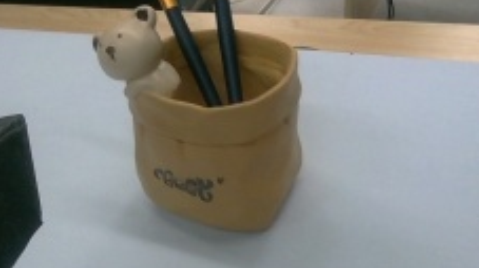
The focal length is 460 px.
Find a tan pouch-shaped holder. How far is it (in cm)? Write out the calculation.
Pixel: (218, 155)
Edges: (136, 131), (296, 131)
Span in the image = 296 − 136 = 160 px
Actual span ≈ 7.4 cm
Distance from the camera = focal length × actual span ÷ span in the image = 460 × 7.4 ÷ 160 = 21.3 cm
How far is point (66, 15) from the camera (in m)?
0.53
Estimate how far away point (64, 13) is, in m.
0.54
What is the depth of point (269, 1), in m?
2.17
